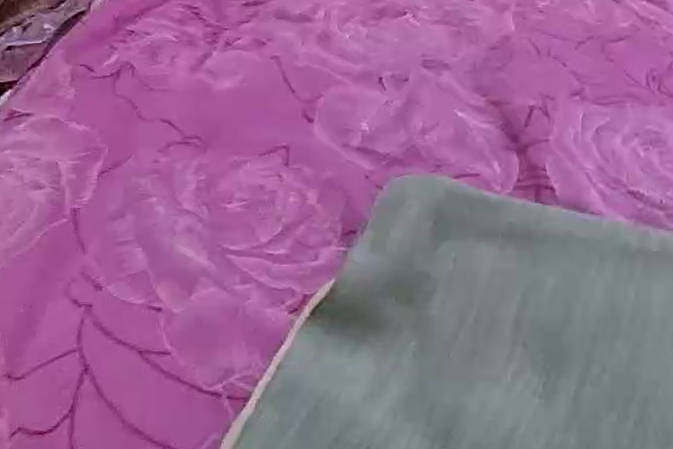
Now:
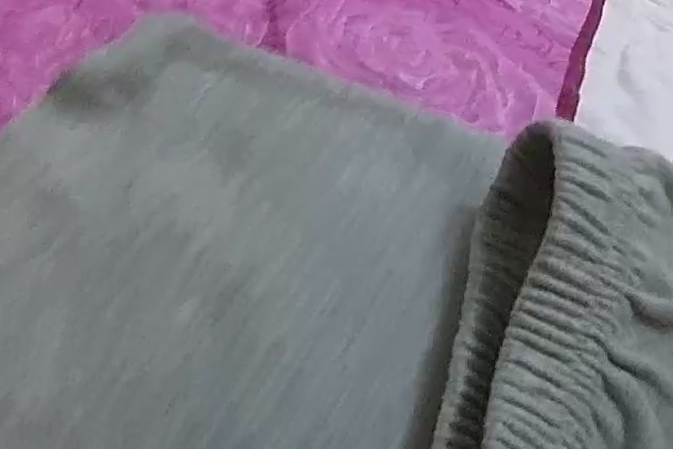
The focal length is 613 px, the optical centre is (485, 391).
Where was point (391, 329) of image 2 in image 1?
out of view
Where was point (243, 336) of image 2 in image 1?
out of view
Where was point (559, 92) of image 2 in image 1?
out of view
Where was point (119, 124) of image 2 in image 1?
[410, 329]
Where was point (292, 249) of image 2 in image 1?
out of view
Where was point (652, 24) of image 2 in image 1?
out of view
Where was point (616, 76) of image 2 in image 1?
out of view
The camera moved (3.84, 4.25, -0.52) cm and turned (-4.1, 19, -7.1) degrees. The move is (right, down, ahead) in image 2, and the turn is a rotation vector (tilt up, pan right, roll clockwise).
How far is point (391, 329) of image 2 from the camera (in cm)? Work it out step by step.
In image 1: out of view, so can't triangulate
Depth ≈ 14.4 cm
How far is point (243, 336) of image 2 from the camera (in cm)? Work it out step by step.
In image 1: out of view, so can't triangulate
Depth ≈ 12.6 cm
